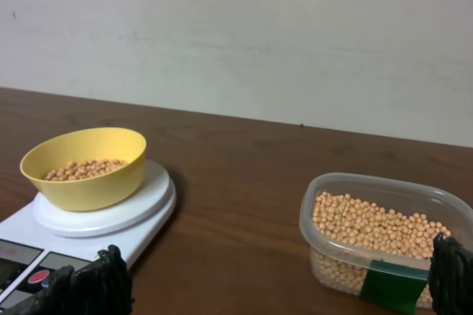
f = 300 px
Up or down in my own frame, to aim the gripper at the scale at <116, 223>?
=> down
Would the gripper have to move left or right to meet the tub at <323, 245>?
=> right
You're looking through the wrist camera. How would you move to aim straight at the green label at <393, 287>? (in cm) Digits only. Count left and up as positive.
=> [-9.9, -12.3]
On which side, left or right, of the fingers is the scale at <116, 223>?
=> left
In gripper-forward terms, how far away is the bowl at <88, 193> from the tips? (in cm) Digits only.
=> 17.5
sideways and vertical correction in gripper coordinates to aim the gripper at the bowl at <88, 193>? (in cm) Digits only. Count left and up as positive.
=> [17.4, -6.9]
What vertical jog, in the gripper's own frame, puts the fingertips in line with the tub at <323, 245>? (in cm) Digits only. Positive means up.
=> -8.8
